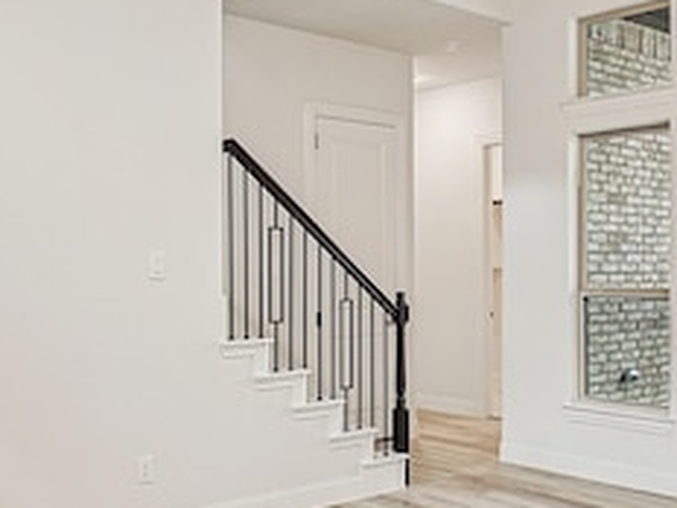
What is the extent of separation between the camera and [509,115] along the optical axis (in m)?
5.98

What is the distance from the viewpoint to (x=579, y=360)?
564 centimetres

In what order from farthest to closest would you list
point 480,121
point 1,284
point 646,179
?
1. point 480,121
2. point 646,179
3. point 1,284

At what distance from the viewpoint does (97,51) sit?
4.09 m

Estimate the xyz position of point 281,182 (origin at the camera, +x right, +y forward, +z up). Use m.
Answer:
(-0.40, 6.39, 0.51)

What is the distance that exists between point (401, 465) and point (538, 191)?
6.45ft

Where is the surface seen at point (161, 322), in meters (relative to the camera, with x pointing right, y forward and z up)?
(-0.83, 4.26, -0.32)

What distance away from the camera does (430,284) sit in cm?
831

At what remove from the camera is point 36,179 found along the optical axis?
12.7 feet

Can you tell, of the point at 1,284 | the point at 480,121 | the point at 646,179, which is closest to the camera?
the point at 1,284

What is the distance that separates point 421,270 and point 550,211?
2.72 metres

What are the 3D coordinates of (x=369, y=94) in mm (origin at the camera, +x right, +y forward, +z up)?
(239, 6897, 1221)

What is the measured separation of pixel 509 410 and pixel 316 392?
1305mm

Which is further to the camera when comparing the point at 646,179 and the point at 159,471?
the point at 646,179

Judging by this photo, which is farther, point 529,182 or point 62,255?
point 529,182

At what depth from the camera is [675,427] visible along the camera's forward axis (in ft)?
16.6

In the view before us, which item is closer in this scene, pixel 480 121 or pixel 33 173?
pixel 33 173

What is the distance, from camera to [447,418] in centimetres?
779

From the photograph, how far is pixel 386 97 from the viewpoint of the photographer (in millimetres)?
7024

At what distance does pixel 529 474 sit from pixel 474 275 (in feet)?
8.77

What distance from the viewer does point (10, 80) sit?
12.5 ft

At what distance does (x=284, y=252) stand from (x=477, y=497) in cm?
209

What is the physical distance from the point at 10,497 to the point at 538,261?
350 centimetres
